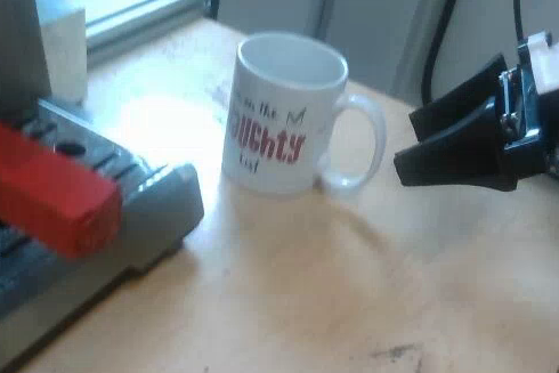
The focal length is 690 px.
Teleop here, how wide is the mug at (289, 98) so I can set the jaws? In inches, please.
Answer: 4.5 inches
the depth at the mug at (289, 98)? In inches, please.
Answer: 18.5 inches
